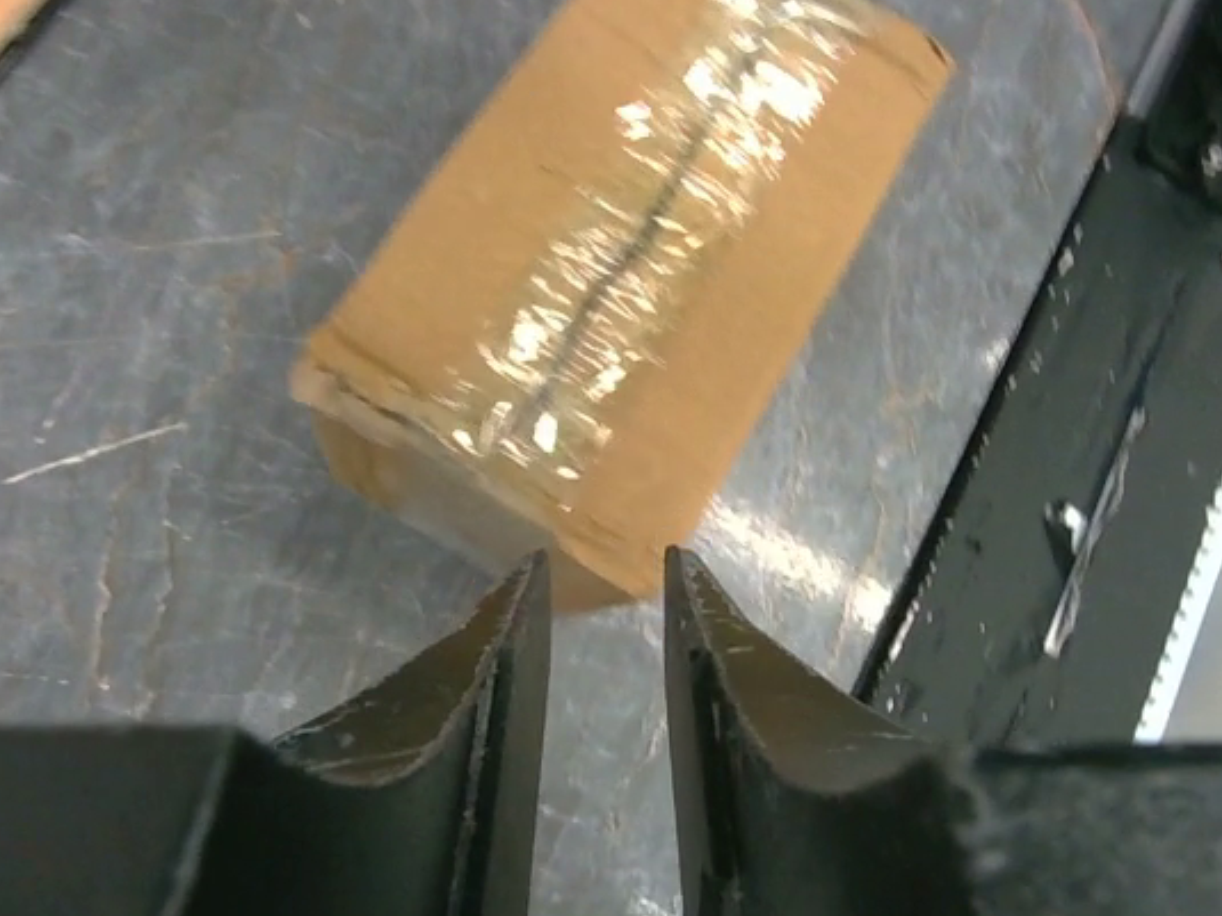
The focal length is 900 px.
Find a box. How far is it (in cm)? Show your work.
Position in the image: (553, 355)
Edge pixels: (457, 144), (794, 355)
Span in pixels = sqrt((794 - 457)**2 + (355 - 144)**2) = 398 px
Physical span ~ 11.1 cm
Depth = focal length * physical span / span in pixels = 900 * 11.1 / 398 = 25.1 cm
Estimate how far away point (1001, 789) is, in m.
0.033
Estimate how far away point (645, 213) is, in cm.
25.5
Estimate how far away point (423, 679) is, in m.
0.094
